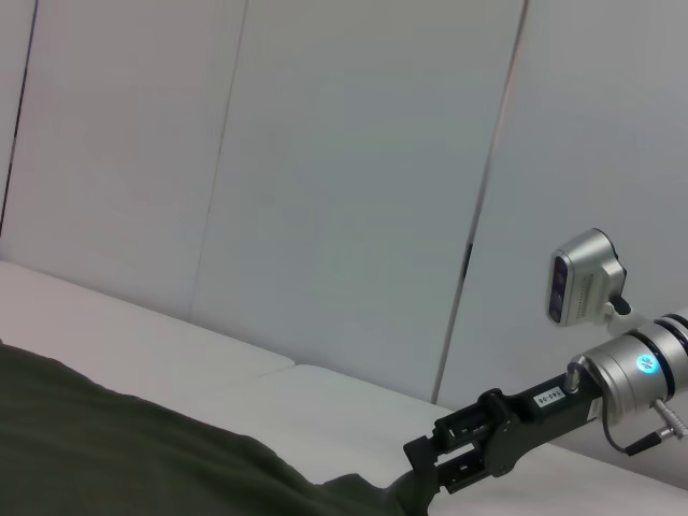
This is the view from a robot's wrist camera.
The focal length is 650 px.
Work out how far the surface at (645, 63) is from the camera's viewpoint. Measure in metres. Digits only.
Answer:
0.724
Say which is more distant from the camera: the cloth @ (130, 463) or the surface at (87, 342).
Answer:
surface at (87, 342)
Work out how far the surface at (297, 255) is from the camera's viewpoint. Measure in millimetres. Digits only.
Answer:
898
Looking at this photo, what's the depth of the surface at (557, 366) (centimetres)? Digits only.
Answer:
76.7
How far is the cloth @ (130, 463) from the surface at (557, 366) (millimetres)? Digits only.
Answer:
498
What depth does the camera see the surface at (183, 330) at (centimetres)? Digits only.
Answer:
91.6
